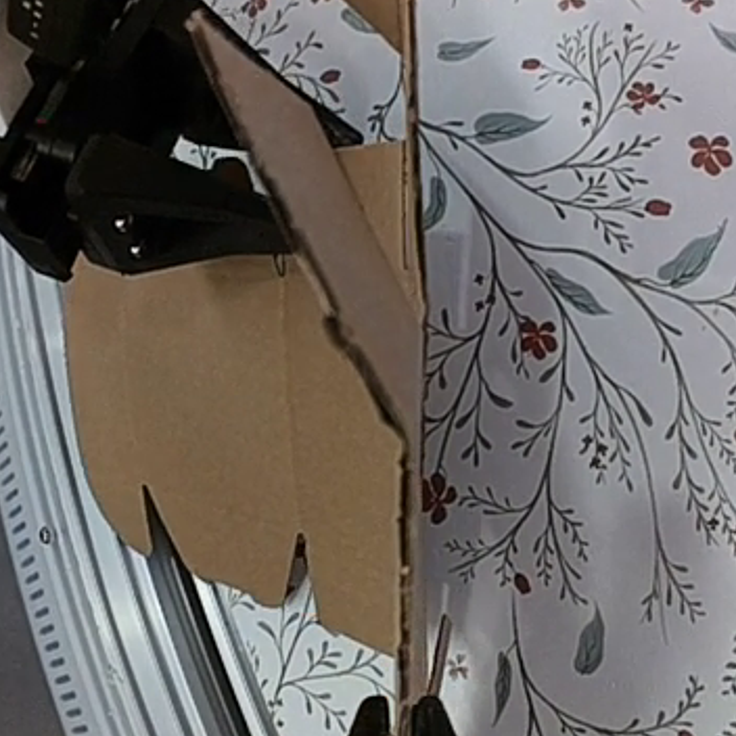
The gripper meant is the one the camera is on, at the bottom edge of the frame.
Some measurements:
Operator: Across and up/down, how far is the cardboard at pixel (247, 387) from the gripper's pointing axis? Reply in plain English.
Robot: The in-plane displacement from the gripper axis to the cardboard at pixel (247, 387) amounts to 2.3 in left and 1.7 in down.
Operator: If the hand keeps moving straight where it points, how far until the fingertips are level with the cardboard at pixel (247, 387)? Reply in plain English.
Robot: The approach-axis offset between the TCP and the cardboard at pixel (247, 387) is 7.6 in.
